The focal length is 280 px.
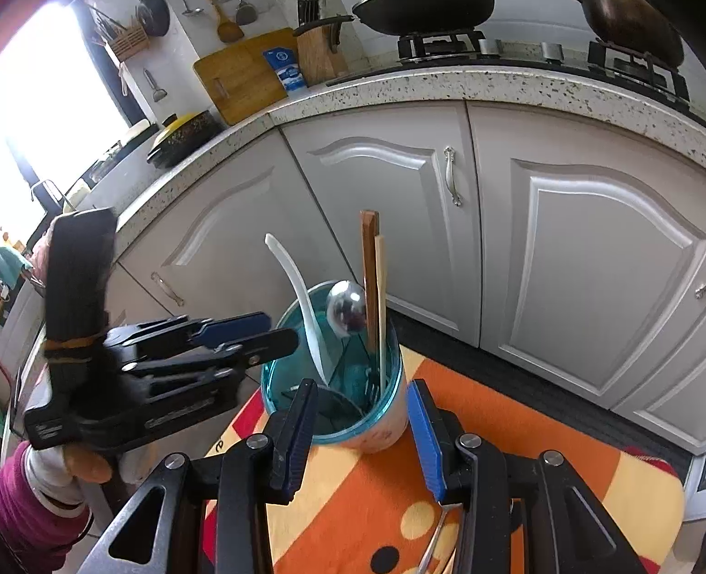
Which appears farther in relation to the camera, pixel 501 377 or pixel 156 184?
pixel 501 377

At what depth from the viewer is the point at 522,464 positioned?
0.061m

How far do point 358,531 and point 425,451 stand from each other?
0.224 meters

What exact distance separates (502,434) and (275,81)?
1.063 metres

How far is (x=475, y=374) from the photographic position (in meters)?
0.730

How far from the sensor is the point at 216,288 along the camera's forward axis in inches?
24.23

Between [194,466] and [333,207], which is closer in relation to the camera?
[194,466]

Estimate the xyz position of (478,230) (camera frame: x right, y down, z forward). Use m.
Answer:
(0.222, -0.104, 0.463)

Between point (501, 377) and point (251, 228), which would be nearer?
point (251, 228)

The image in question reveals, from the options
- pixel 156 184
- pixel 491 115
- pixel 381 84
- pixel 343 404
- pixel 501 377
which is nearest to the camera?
pixel 343 404

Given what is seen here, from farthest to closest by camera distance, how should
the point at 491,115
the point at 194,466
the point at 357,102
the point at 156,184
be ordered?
the point at 156,184 > the point at 357,102 > the point at 491,115 > the point at 194,466

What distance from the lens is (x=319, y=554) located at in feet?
0.632

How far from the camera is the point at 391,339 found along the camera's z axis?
0.199 meters

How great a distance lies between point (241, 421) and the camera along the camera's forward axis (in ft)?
1.109

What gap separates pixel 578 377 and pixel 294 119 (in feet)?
2.866

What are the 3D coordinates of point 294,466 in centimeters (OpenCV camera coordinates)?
(-1.8, 5.3, 7.2)

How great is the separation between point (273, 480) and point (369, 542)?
0.238 m

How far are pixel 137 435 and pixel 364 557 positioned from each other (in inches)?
9.77

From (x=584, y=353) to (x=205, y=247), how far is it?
0.863 meters

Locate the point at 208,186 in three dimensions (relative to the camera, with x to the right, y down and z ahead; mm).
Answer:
(-307, -222, 523)

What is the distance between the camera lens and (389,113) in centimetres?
39.3

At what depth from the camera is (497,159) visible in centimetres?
33.7

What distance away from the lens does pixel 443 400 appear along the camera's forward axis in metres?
0.275
